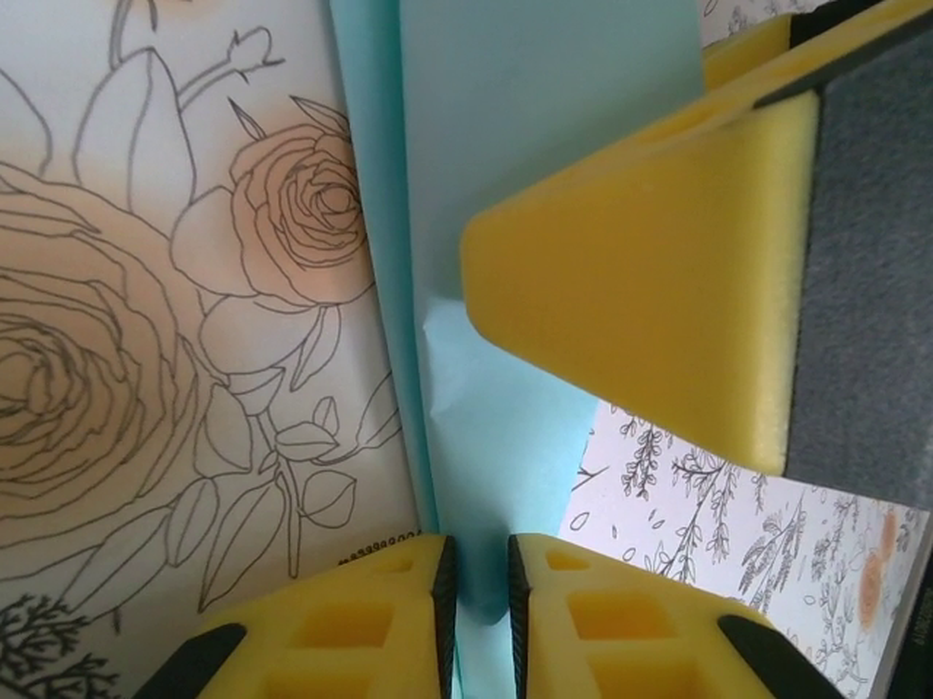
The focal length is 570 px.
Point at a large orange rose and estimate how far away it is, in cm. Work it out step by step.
Pixel: (108, 379)
Edge pixels: (108, 203), (108, 533)
Span in pixels = 533 − 203 = 330 px
True span ≈ 3.9 cm
Depth = focal length × true span / span in pixels = 570 × 3.9 / 330 = 6.7 cm
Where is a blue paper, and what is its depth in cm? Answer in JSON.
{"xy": [519, 86], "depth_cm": 8.1}
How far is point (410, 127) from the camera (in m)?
0.084
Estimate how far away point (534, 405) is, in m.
0.095
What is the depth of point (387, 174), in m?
0.088
